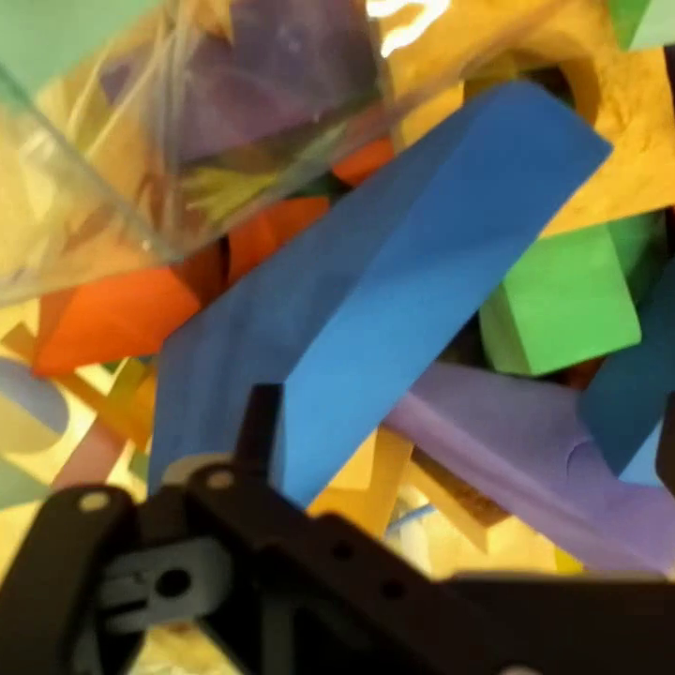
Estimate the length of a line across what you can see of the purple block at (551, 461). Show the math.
Real size ≈ 4.3 cm
Edges: (515, 515), (581, 420)
Size in the image = √((581 - 515)² + (515 - 420)²) = 116 px
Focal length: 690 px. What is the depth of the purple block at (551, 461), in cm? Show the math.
Distance from the camera = focal length · real size / size in the image = 690 · 4.3 / 116 = 25.6 cm
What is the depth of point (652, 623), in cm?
8.6
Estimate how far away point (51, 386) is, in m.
0.24
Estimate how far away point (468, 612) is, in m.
0.08
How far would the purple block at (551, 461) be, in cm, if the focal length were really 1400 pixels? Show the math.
Distance from the camera = focal length · real size / size in the image = 1400 · 4.3 / 116 = 51.9 cm
